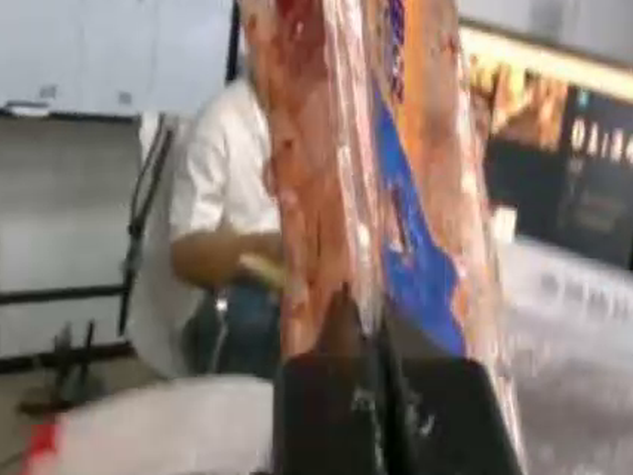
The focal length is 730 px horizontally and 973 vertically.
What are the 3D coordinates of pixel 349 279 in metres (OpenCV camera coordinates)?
(0.007, 0.007, 0.154)

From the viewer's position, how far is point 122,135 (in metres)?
3.12

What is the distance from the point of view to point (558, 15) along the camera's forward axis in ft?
15.10

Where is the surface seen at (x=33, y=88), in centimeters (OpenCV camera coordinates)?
(-103.3, -40.3, 267.0)

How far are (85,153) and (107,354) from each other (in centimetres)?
66.0

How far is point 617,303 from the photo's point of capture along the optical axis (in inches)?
12.35

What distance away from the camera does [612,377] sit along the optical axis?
0.30 metres

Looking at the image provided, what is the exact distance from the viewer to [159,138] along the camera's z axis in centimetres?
209.0

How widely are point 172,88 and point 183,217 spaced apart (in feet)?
4.23

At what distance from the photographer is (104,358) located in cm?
315.0

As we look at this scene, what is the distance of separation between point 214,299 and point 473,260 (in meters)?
1.71

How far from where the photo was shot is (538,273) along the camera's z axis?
328 mm

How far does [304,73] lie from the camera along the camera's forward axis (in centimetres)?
16.7

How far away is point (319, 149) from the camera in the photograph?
0.534 feet

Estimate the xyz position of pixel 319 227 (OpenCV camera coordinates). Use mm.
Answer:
(1, -1, 161)
